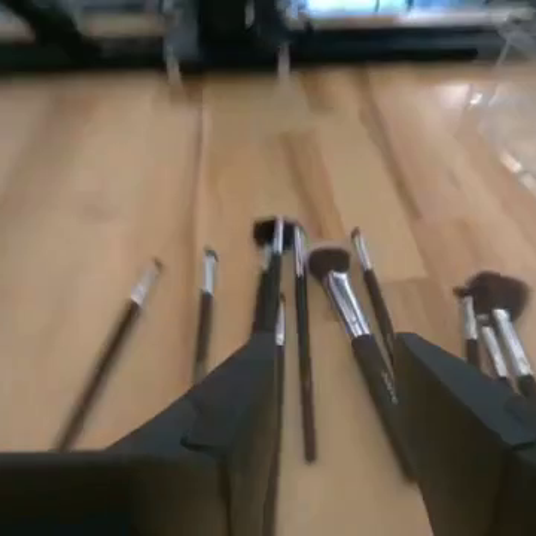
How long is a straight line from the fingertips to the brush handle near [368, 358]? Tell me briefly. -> I'd put it at 12.8 cm.
